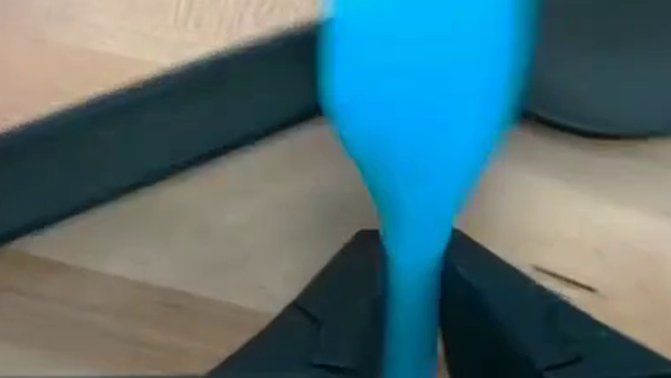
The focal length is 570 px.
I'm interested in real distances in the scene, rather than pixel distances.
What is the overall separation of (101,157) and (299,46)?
4.3 cm

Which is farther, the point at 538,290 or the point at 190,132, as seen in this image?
the point at 190,132

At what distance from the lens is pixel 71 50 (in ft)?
0.39

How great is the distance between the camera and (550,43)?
101 mm

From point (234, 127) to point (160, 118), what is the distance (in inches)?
0.55

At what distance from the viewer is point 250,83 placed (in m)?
0.10

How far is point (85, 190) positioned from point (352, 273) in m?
0.06

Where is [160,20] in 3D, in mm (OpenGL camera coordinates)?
(-35, 34, -117)

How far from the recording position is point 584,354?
6.2cm

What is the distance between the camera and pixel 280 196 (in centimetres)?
11.1

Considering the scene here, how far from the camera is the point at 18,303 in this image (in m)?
0.12

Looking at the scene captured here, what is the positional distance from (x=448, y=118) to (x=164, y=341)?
0.07 metres

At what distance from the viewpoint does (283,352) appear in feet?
0.21

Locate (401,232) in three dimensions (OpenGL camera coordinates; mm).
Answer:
(11, -7, -96)

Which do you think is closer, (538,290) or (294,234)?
(538,290)

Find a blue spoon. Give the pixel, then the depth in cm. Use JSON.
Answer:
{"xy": [418, 43], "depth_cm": 9.6}

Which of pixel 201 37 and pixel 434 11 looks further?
pixel 201 37

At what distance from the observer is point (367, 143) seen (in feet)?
0.32
